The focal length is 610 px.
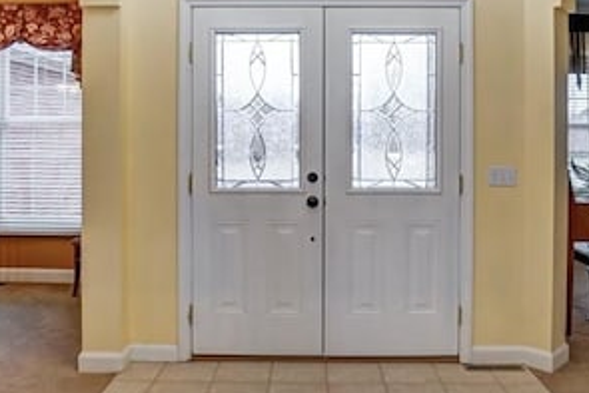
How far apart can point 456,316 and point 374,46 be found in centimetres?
156

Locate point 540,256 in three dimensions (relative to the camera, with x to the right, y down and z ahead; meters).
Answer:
(1.33, 0.31, 3.29)

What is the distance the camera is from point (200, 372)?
3.36 m

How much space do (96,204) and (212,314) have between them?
87cm

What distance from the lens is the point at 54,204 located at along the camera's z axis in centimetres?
516

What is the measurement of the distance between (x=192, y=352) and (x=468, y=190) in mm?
1766

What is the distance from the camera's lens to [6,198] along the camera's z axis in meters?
5.17

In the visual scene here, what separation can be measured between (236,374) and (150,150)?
1.28 meters

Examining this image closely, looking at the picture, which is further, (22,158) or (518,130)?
(22,158)

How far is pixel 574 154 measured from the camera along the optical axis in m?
6.08

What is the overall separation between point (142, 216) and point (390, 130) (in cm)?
145

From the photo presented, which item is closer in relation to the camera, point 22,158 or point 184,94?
point 184,94

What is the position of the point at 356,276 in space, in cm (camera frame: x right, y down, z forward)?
(35, 43, 342)

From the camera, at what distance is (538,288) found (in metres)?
3.32

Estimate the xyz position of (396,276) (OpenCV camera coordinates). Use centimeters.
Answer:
(57, 43, 341)

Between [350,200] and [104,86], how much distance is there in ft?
4.78

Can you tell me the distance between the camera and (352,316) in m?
3.44

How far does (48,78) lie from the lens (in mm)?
5024

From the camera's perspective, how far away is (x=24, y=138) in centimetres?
508

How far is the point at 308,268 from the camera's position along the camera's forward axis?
3.42m

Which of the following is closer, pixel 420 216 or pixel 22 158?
pixel 420 216
